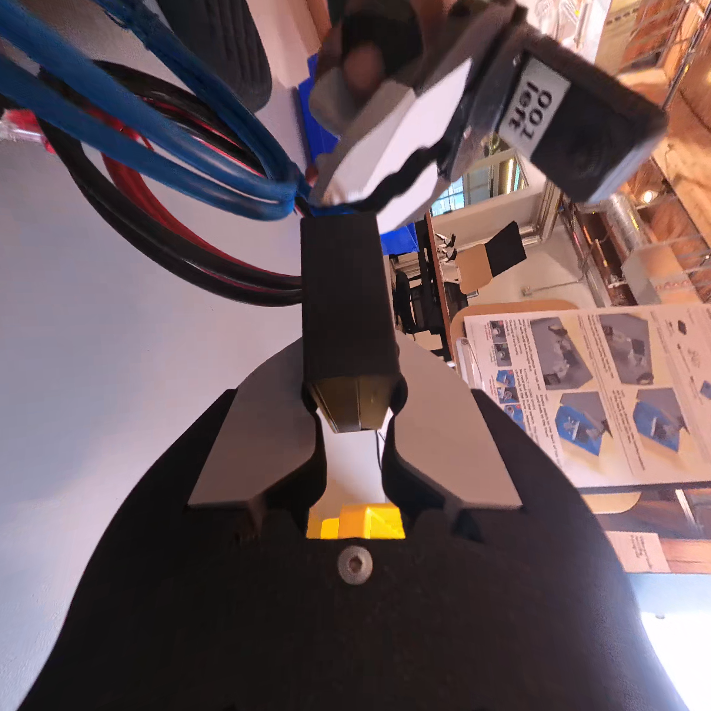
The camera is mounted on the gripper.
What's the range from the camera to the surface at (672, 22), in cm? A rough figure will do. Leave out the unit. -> 291
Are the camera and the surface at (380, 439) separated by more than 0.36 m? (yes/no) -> Yes.
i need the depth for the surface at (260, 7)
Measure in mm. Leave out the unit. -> 341
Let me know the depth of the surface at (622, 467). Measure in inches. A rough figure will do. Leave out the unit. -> 17
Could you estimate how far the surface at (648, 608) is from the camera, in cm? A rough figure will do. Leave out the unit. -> 46
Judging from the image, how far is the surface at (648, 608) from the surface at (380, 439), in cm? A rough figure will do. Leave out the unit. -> 49
